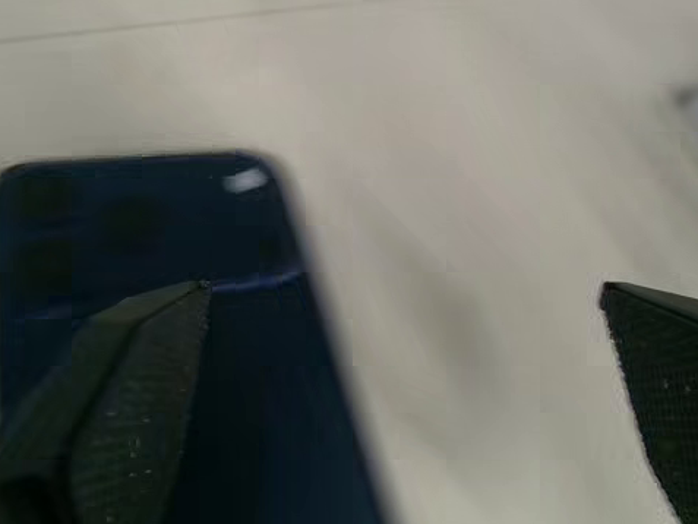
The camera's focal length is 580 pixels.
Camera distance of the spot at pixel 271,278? 0.152 m
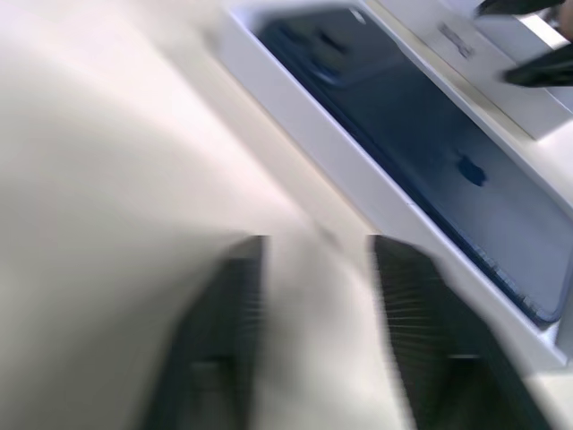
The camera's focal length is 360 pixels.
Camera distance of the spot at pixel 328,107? 0.126 m
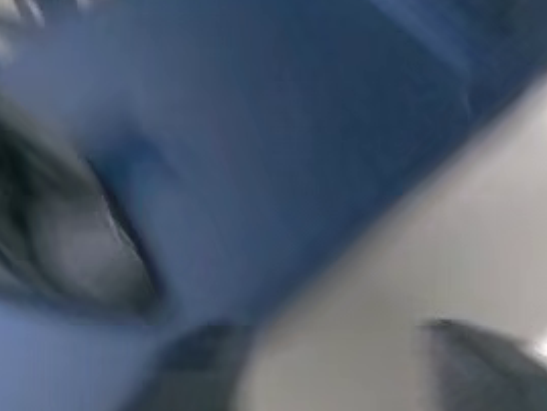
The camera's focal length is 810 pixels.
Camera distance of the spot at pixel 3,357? 0.127 m
